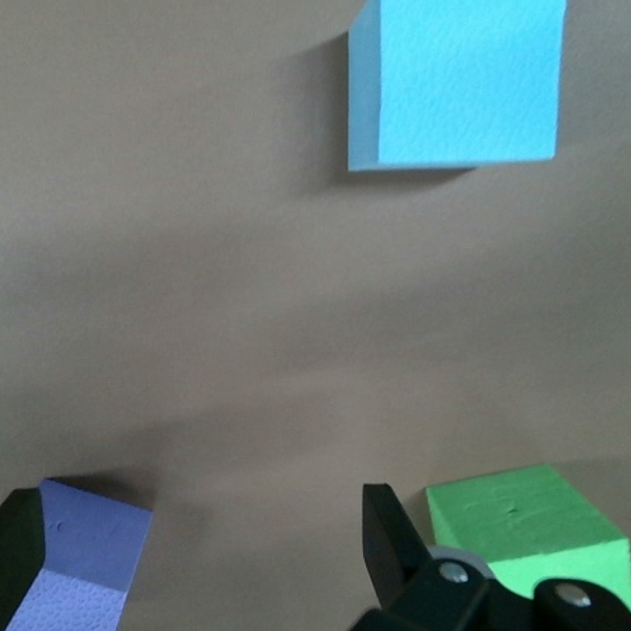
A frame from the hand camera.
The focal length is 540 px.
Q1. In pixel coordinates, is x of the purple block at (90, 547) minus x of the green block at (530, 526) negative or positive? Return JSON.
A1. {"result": "negative"}

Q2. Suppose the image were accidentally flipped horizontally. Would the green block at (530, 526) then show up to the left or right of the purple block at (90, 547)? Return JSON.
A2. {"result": "left"}

